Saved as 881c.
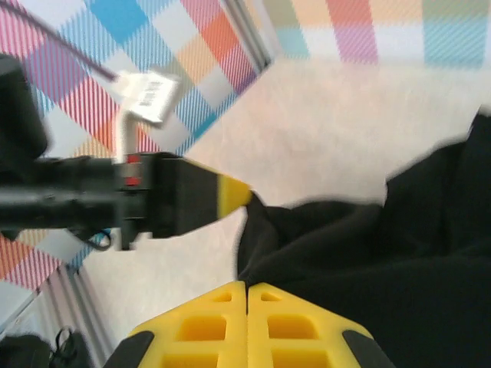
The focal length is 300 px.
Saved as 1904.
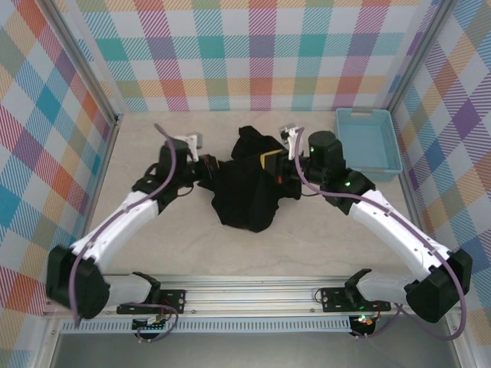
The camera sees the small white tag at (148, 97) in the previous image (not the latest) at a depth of 21.6 cm.
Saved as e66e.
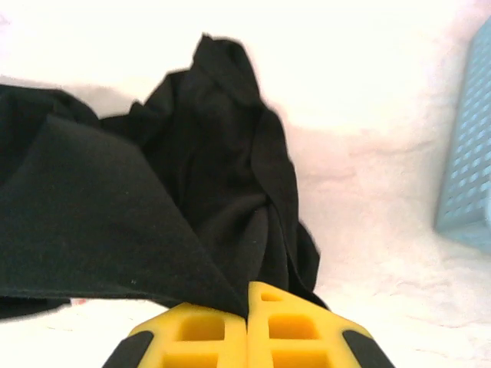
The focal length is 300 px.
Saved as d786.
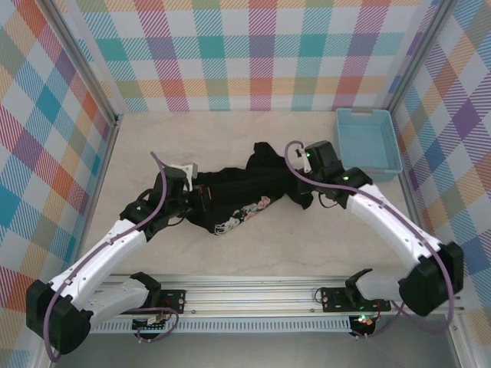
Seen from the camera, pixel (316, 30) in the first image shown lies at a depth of 64.4 cm.
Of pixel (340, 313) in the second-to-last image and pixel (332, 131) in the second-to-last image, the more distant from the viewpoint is pixel (332, 131) in the second-to-last image.
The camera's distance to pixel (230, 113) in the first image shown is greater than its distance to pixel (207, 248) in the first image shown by 22.6 cm.
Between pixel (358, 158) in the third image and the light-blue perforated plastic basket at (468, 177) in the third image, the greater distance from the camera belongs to pixel (358, 158) in the third image.
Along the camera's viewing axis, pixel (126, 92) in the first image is 21.9 cm out.
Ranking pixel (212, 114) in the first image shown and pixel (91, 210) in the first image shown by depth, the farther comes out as pixel (212, 114) in the first image shown.
